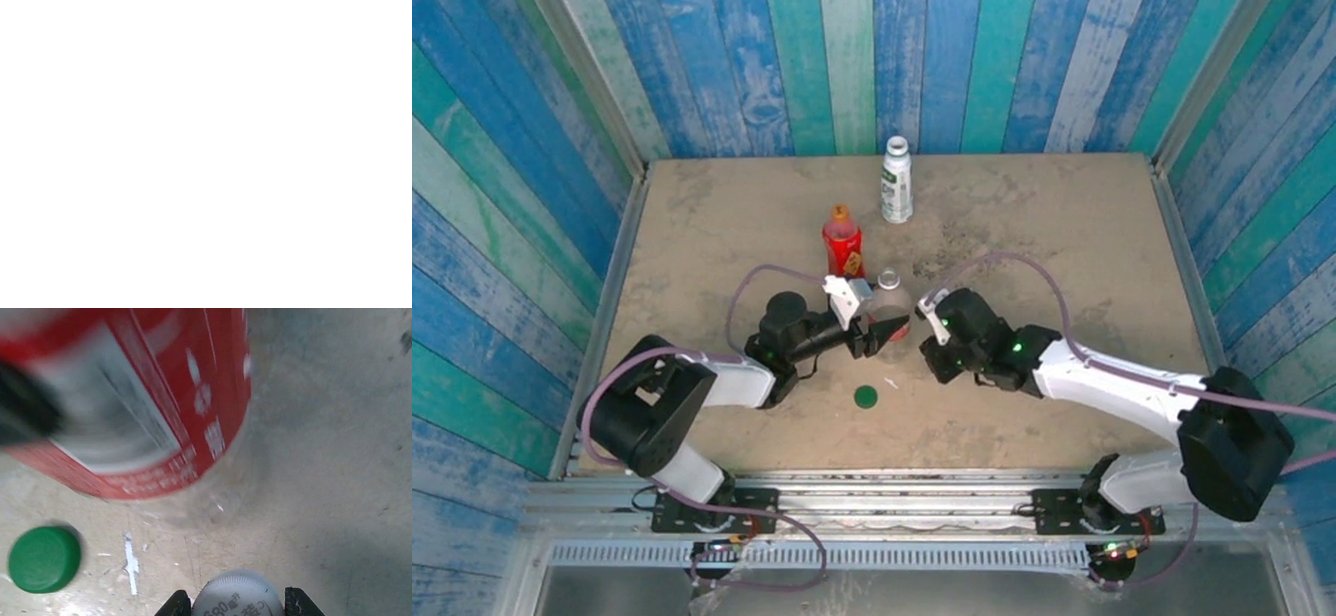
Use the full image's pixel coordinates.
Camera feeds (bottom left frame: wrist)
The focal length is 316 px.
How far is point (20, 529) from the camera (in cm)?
20.0
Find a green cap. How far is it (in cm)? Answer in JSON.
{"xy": [45, 561], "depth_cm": 18.5}
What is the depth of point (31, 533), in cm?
18.8
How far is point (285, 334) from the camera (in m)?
0.22
